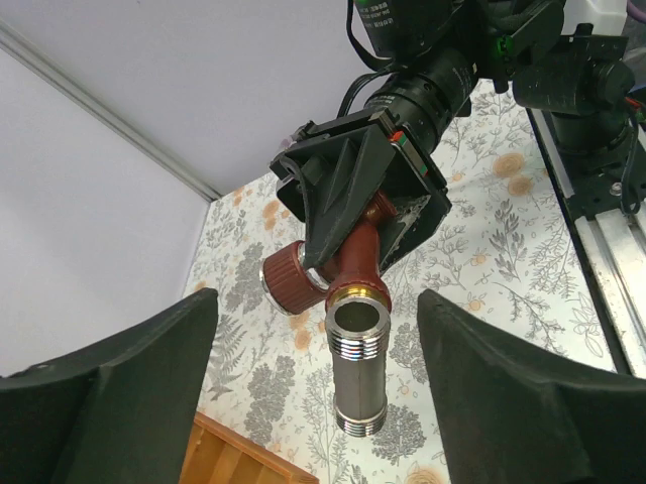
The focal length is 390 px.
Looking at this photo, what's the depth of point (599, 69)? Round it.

The depth is 13 inches.

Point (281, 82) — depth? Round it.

Roughly 30 inches.

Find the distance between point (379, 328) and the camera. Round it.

Approximately 5 inches.

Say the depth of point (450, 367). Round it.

Approximately 4 inches.

